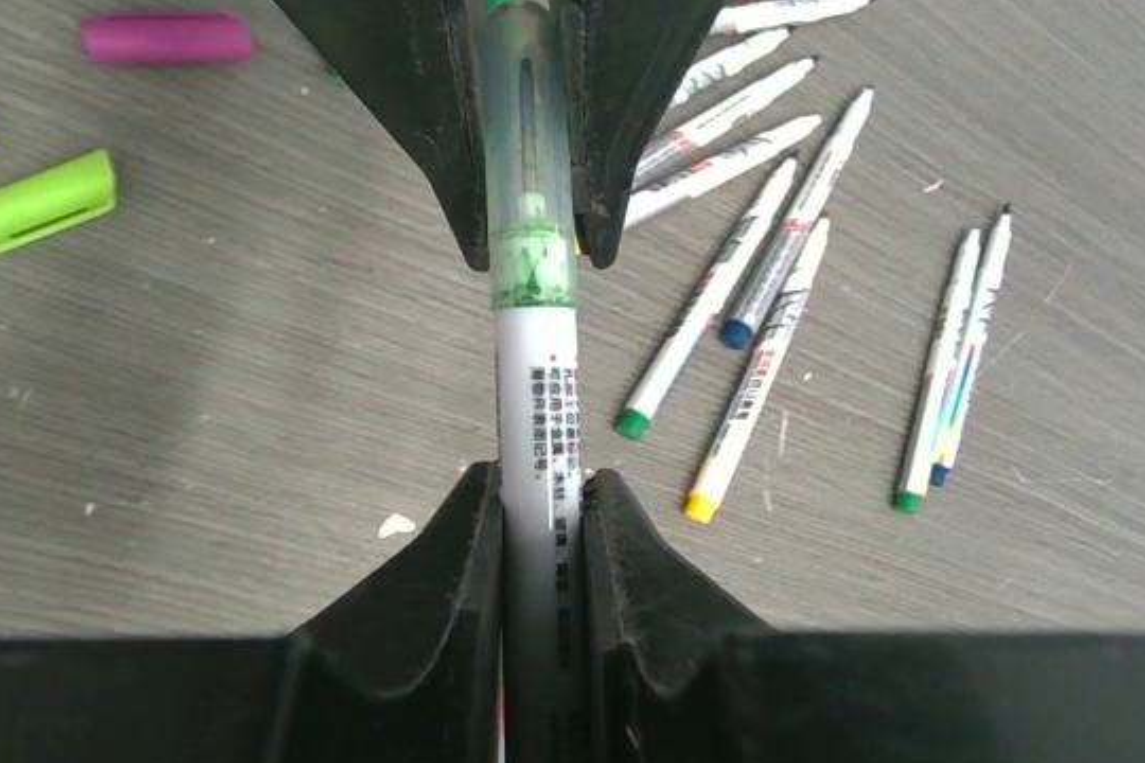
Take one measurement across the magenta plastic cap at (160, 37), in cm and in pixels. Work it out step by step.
Physical size: about 4.2 cm
Edges: (83, 37), (251, 37)
Size in pixels = 251 - 83 = 168 px
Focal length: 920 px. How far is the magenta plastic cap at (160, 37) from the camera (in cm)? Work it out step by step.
Depth = focal length * physical size / size in pixels = 920 * 4.2 / 168 = 23.0 cm
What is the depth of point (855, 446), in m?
0.364
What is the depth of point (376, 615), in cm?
8.5
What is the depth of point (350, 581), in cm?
26.8
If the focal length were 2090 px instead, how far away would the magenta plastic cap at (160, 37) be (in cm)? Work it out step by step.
Depth = focal length * physical size / size in pixels = 2090 * 4.2 / 168 = 52.2 cm
